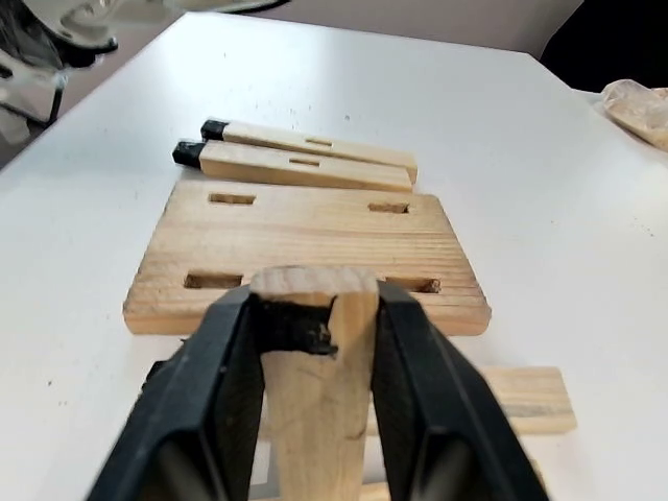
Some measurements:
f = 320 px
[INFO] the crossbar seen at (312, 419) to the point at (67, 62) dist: 32.4 centimeters
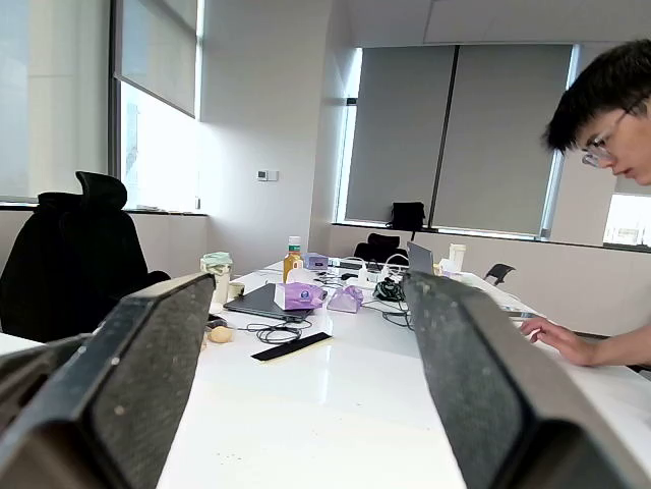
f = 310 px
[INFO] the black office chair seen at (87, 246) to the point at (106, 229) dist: 13.3 centimeters
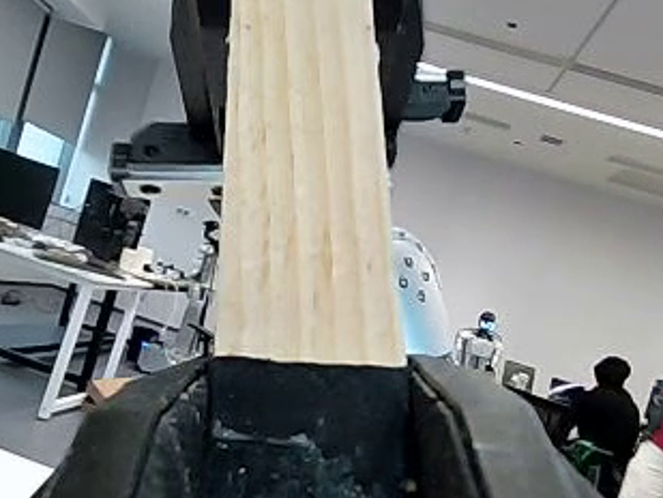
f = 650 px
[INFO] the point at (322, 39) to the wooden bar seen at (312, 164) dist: 2.7 centimeters
